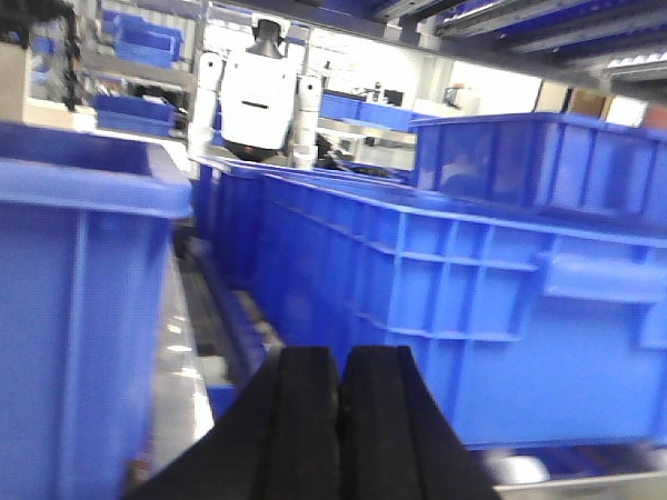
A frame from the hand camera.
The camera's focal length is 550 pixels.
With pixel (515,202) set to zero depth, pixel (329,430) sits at -31.2 inches.
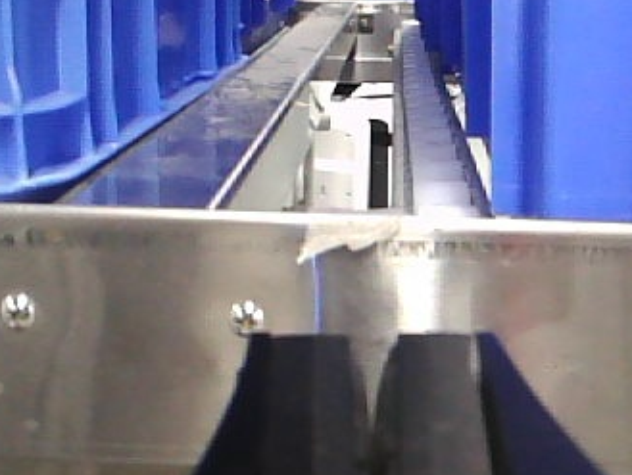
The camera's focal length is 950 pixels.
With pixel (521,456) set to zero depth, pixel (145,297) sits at 5.8 inches.
